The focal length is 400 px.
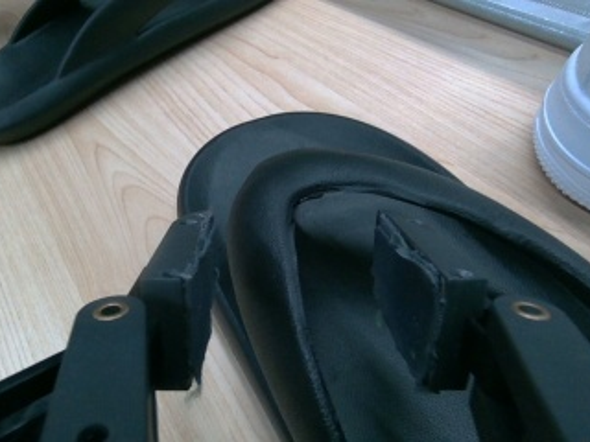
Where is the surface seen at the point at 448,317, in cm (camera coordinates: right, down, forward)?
(2.7, 1.7, 7.3)

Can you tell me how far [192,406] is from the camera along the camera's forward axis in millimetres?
147

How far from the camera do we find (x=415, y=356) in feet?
0.264

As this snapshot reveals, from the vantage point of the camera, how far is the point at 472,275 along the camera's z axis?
73 mm

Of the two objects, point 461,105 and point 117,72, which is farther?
point 117,72

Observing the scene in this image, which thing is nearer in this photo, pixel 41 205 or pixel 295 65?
pixel 41 205

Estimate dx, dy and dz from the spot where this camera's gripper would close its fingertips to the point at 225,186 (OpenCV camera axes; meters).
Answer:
(-0.033, -0.025, 0.076)

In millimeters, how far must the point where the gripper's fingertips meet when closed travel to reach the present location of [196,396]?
78

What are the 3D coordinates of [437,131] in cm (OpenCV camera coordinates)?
(7.3, -4.6, 21.2)

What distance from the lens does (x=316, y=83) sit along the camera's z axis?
0.246 m

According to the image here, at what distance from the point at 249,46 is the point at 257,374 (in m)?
0.221

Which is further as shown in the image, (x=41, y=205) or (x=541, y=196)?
(x=41, y=205)

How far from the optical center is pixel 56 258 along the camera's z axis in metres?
0.193

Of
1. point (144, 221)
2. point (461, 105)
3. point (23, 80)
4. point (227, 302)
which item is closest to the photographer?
point (227, 302)

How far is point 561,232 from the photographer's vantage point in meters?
0.171

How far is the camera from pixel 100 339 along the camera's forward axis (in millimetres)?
60

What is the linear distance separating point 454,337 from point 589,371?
20mm

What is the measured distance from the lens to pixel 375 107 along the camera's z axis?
227 mm

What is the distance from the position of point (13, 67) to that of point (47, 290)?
0.553 feet

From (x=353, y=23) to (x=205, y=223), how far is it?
0.240m

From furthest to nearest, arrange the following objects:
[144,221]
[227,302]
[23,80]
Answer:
1. [23,80]
2. [144,221]
3. [227,302]

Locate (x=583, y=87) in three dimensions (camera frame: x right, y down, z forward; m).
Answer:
(0.109, -0.051, 0.161)

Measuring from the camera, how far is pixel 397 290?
89 mm

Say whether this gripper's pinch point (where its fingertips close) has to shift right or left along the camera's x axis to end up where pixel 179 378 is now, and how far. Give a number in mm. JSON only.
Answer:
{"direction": "left", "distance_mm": 21}

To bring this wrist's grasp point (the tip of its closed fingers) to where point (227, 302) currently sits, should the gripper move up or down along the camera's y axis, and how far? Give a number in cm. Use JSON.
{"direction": "down", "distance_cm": 2.5}

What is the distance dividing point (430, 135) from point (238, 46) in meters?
0.151

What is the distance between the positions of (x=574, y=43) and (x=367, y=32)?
115mm
